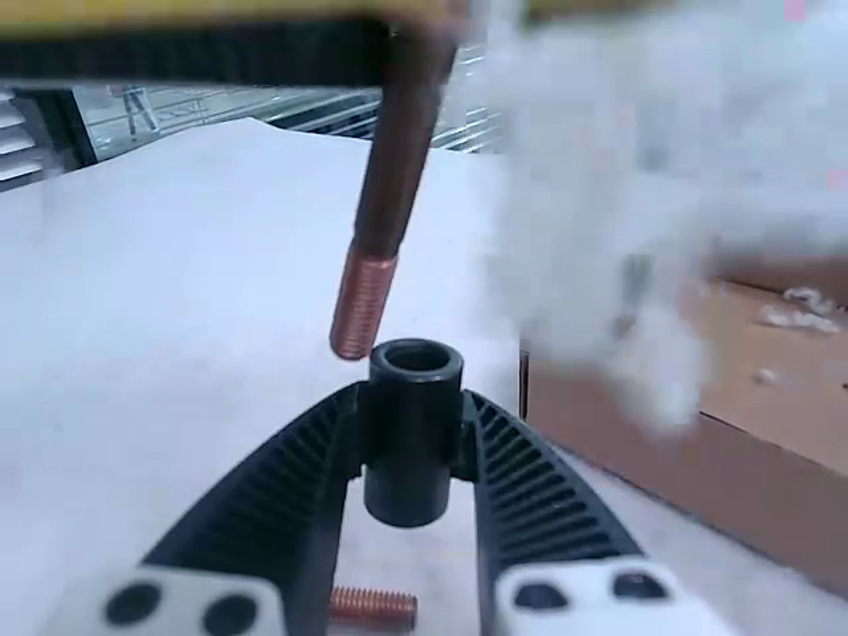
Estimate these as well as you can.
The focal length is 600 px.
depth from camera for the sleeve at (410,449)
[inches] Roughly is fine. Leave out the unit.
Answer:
5
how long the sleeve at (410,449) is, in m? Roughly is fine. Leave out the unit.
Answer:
0.04
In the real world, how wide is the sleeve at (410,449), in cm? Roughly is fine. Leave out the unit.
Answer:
2
